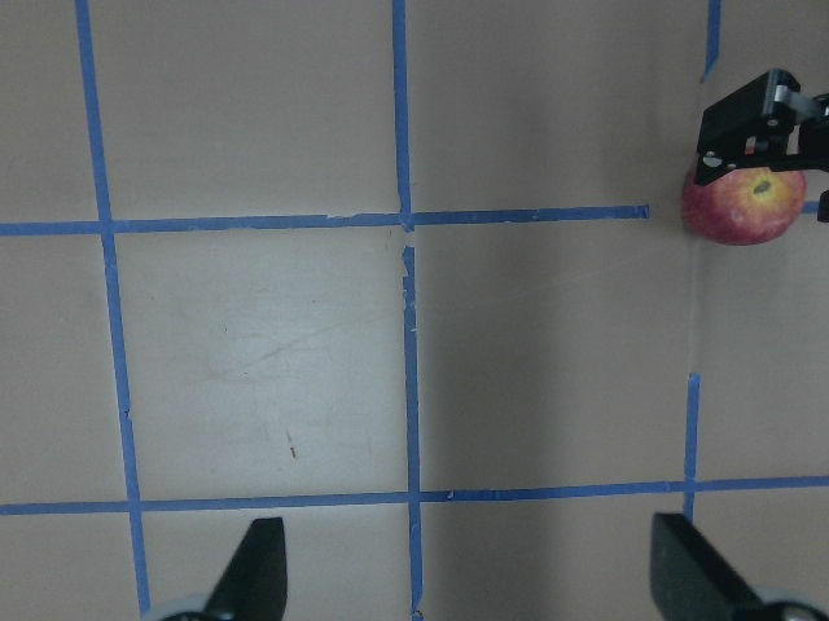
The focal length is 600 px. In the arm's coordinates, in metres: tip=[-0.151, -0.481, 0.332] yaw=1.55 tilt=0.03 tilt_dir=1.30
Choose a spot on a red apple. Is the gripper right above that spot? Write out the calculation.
Red apple: pixel (749, 206)
Going straight down, the gripper lands at: (424, 333)
Offset right in the image ≈ 0.228 m
Offset up in the image ≈ 0.095 m
Image right, in the arm's axes = (cos(yaw), sin(yaw)) = (cos(1.55), sin(1.55)) = (0.021, 1.000)
Image up, in the arm's axes = (-sin(yaw), cos(yaw)) = (-1.000, 0.021)
Move = offset right × image right + offset up × image up = 0.228 × (0.021, 1.000) + 0.095 × (-1.000, 0.021) = (-0.090, 0.230) m
New position = tip + move = (-0.151, -0.481) + (-0.090, 0.230) = (-0.241, -0.251) m
Distance to move = √((-0.090)² + 0.230²) = 0.247 m
Lined up (within 0.02 m)? 0.247 ≥ 0.02, so no
